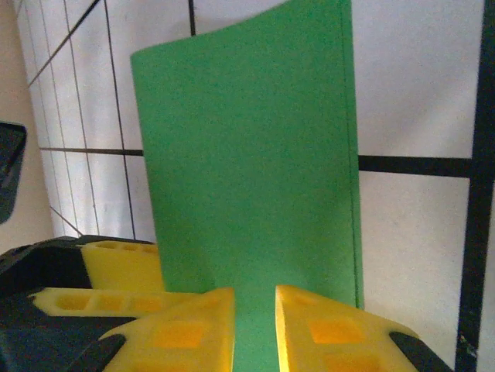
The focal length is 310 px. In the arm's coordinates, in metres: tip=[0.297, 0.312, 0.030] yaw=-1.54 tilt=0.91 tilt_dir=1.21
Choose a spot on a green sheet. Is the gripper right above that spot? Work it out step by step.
Green sheet: at (246, 108)
Going straight down, the gripper lands at: (290, 285)
Error right in the picture ≈ -0.016 m
Error up in the picture ≈ 0.059 m
Picture right, in the arm's axes = (cos(yaw), sin(yaw)) = (cos(-1.54), sin(-1.54)) = (0.031, -1.000)
Picture up, in the arm's axes = (-sin(yaw), cos(yaw)) = (1.000, 0.031)
Move = error right × picture right + error up × picture up = -0.016 × (0.031, -1.000) + 0.059 × (1.000, 0.031) = (0.059, 0.018) m
Target = tip + move = (0.297, 0.312) + (0.059, 0.018) = (0.356, 0.330) m
Distance to move = √(0.059² + 0.018²) = 0.062 m
Lined up (within 0.02 m)? 0.062 ≥ 0.02, so no
